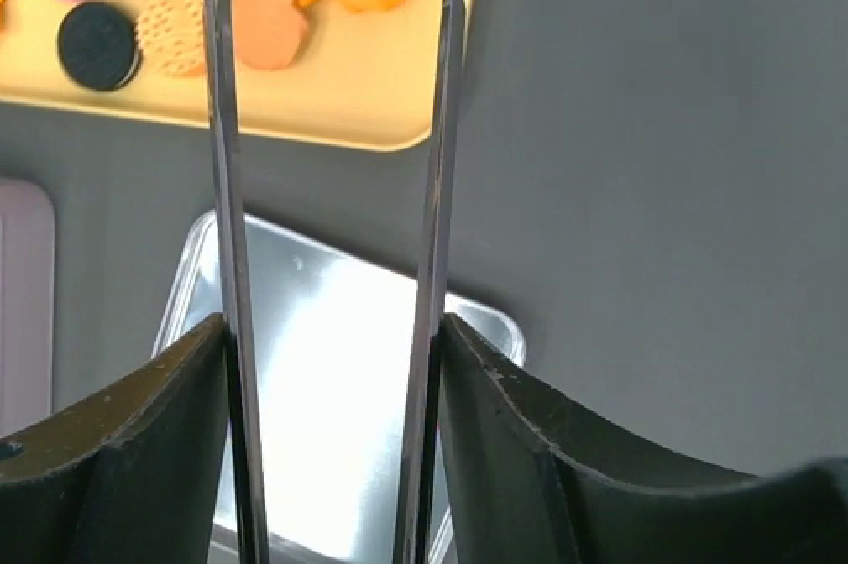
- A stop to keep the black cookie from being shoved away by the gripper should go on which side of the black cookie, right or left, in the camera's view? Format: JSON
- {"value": "left"}
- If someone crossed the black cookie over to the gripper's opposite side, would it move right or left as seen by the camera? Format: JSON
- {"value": "right"}
